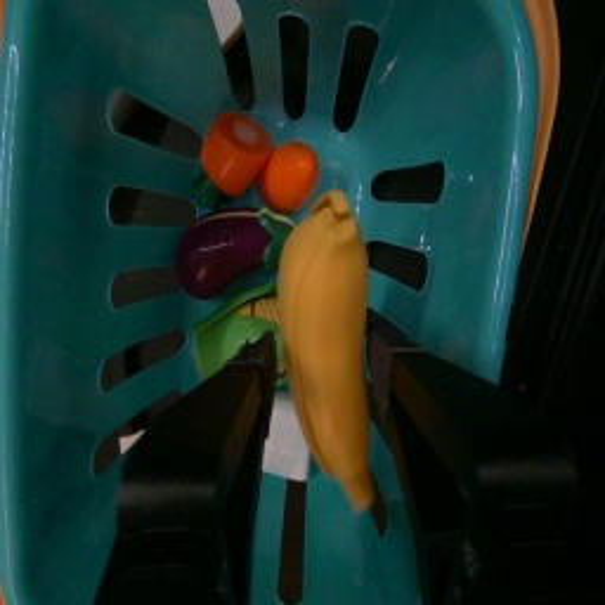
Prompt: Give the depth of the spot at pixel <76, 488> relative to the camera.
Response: 6.8 in.

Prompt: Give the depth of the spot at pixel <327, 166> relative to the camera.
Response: 9.7 in.

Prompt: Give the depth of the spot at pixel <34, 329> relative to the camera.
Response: 5.5 in.

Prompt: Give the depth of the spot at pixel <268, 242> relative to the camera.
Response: 8.7 in.

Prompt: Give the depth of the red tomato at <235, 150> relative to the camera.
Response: 8.3 in.

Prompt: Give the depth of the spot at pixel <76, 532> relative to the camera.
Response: 6.8 in.

